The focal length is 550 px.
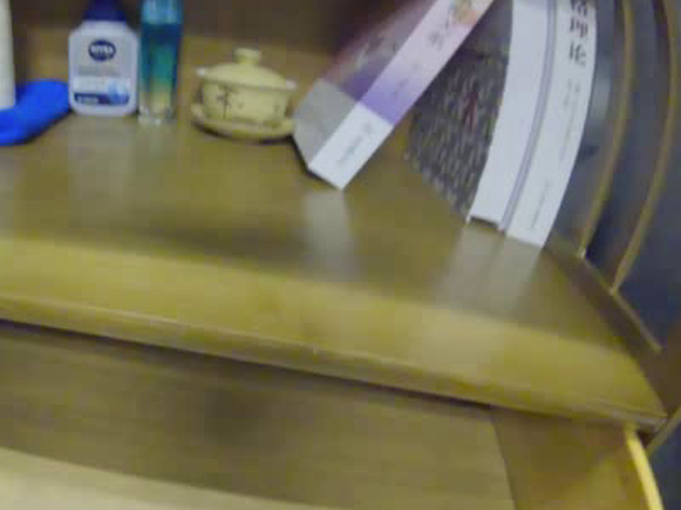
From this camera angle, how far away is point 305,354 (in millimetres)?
201

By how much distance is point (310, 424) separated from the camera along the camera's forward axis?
32.1 cm

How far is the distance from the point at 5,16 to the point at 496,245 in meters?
0.417

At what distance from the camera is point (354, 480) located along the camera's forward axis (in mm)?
293

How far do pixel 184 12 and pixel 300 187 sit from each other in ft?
0.763

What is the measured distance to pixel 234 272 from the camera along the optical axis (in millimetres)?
237

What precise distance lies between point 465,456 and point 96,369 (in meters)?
0.255

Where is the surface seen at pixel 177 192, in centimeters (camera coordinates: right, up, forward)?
(-9.1, 4.2, 30.7)

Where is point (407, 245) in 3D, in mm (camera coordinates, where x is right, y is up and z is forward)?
(41, 8, 325)

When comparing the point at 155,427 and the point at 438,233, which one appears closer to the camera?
the point at 155,427

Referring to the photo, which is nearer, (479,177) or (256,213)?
(256,213)

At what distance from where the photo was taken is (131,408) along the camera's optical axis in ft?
0.919

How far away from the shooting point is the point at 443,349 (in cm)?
23.1

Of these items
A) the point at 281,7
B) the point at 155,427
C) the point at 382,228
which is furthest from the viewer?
the point at 281,7

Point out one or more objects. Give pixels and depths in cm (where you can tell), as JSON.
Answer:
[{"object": "slatted side rail", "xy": [637, 79]}, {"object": "saucer", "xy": [244, 131], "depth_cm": 43.1}, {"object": "box", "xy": [395, 70], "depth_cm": 34.9}, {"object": "slim teal bottle", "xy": [160, 53], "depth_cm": 42.8}]

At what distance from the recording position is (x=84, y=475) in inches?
8.99

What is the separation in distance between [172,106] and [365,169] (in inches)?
6.95

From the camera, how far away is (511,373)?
235 millimetres
